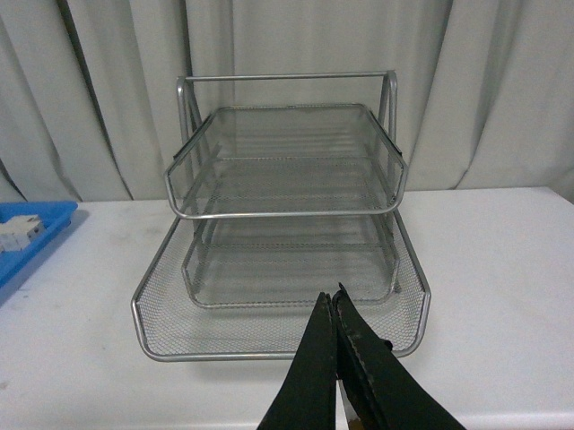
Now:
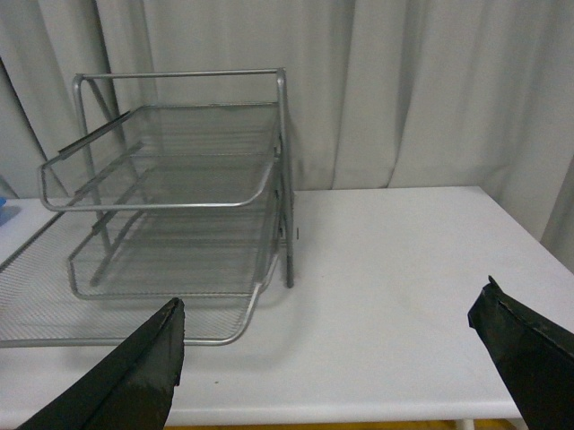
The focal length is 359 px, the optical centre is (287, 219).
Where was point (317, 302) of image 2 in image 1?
hidden
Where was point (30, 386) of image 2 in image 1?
[26, 401]
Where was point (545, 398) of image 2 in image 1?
on the gripper
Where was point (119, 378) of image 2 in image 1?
on the gripper
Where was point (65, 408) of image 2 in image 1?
on the gripper
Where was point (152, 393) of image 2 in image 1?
on the gripper
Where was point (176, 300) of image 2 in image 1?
on the gripper
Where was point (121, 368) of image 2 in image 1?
on the gripper
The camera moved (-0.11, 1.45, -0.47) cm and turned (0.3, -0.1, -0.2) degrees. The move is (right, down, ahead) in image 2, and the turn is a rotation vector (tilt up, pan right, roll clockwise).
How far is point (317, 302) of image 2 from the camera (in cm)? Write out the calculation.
In image 1: hidden, so can't triangulate
Depth ≈ 47.1 cm
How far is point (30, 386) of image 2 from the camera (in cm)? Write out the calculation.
In image 1: (26, 401)
Lens distortion: small
With the camera's turn undone = (26, 401) rotated by (-0.3, 0.1, 0.2) degrees = (26, 402)
Parallax in y = 402 − 386 = 16 px
Pixels from centre = 402 − 219 = 183 px
Depth = (focal length × move down − pixels from centre × move ahead) ÷ parallax = (359 × 1.45 − 183 × (-0.47)) ÷ 16 = (520.55 − (-86.01)) ÷ 16 = 606.56 ÷ 16 = 37.9 cm
